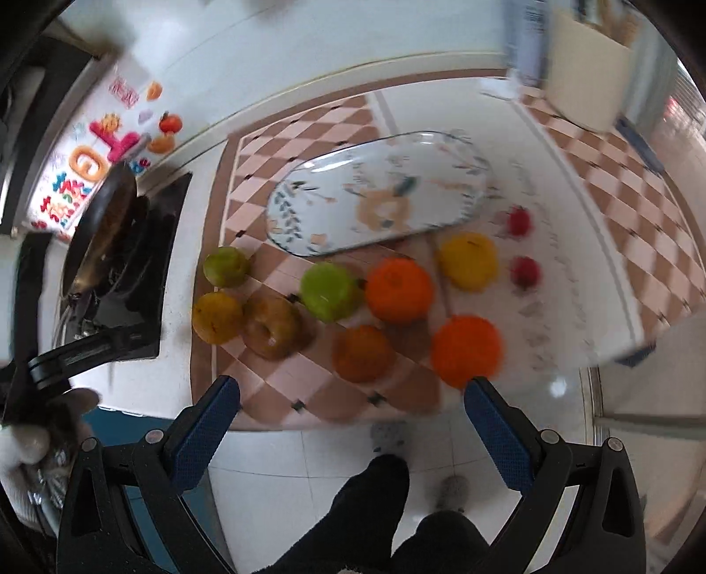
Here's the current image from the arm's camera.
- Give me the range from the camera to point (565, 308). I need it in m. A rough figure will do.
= 0.21
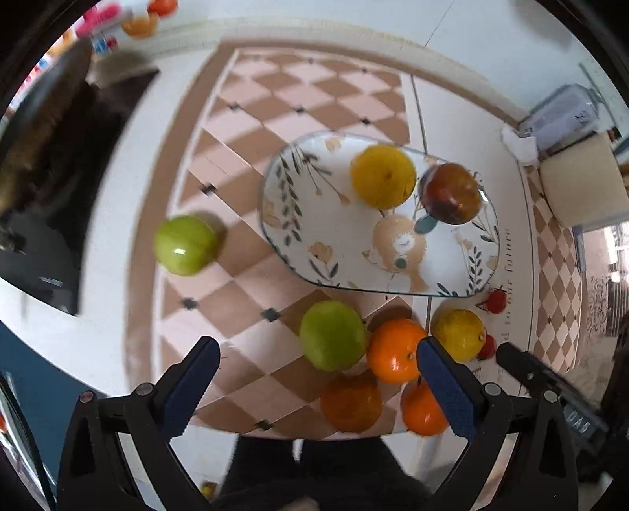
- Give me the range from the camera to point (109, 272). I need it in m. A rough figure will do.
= 0.20
